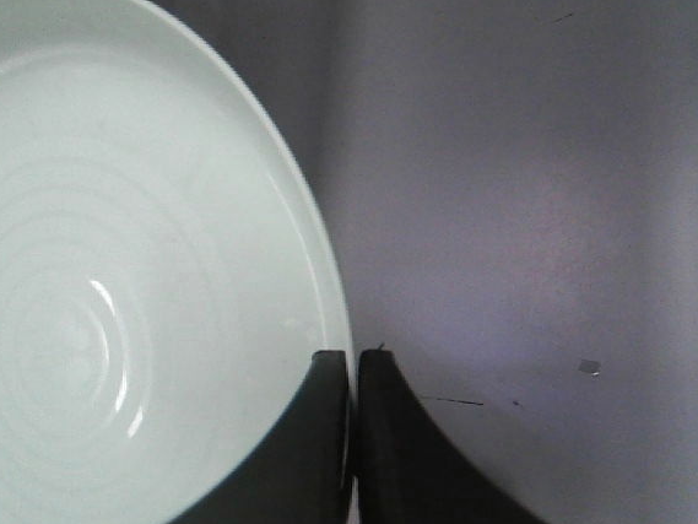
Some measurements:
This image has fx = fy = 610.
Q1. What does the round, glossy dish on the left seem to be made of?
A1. Glazed ceramic or smooth plastic

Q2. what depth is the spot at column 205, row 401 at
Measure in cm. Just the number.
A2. 14.4

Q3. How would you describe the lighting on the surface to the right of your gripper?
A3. Dim, with a slight purplish tint

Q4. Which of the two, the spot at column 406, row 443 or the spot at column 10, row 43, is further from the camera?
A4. spot at column 10, row 43

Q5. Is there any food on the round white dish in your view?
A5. No, the dish is empty.

